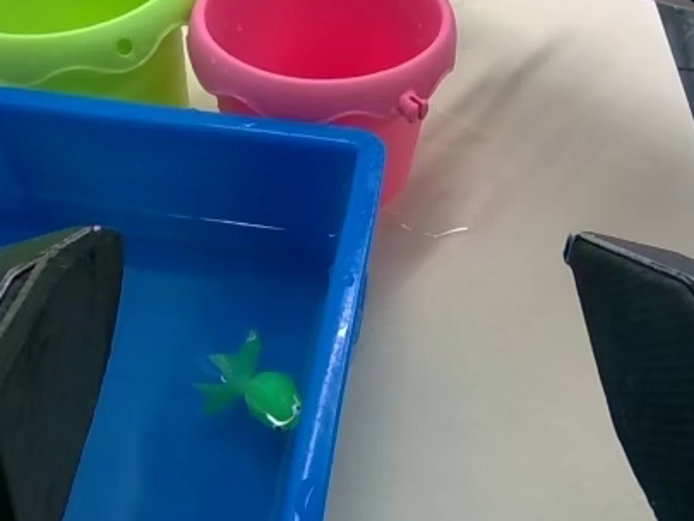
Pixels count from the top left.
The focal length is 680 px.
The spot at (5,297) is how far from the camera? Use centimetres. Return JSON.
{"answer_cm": 6.7}
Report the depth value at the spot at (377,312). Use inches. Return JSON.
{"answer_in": 11.7}
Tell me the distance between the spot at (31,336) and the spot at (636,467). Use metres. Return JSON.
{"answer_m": 0.070}
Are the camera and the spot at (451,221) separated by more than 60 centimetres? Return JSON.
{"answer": false}
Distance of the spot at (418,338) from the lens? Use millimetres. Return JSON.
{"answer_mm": 289}
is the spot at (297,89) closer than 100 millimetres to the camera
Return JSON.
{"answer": false}
